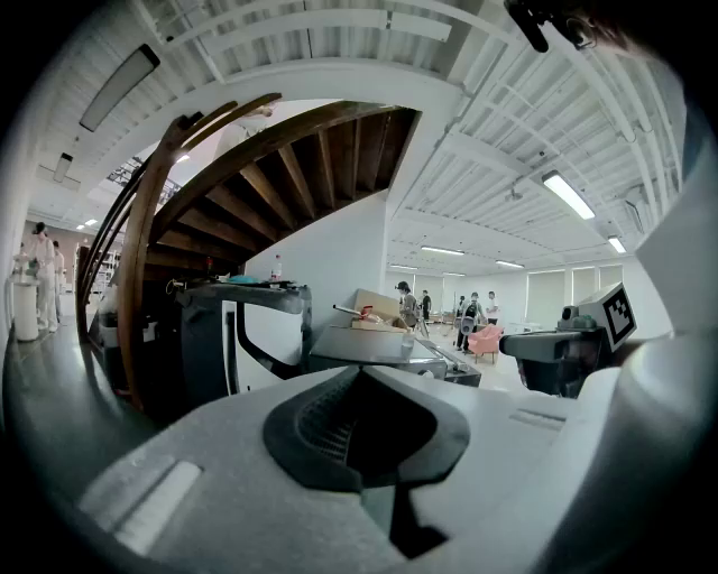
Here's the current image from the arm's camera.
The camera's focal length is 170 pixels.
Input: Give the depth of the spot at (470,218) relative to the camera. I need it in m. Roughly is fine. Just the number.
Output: 2.85
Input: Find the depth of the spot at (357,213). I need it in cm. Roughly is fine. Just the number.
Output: 218
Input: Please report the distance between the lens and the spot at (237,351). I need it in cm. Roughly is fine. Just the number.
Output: 70
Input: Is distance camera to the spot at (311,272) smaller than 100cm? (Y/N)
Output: N
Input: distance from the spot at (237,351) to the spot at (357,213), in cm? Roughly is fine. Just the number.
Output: 205
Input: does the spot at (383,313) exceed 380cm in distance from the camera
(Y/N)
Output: N
